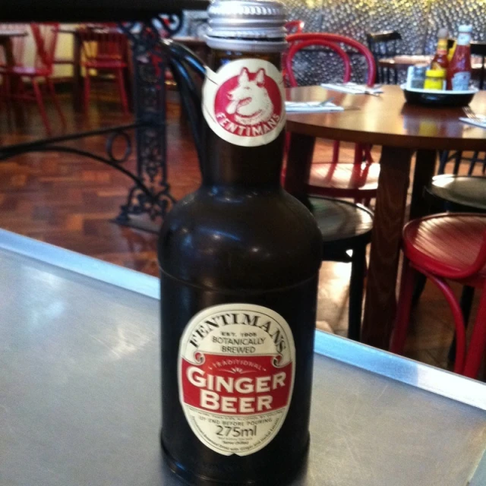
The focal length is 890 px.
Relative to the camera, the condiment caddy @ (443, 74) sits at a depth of 261.3 cm.
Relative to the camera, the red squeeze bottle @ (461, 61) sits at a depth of 262.8 cm.
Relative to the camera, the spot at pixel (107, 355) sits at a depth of 152.8 cm.
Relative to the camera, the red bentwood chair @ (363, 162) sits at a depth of 325.1 cm.
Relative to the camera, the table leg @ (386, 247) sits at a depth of 233.5 cm.
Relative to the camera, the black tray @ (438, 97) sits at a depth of 258.4 cm.
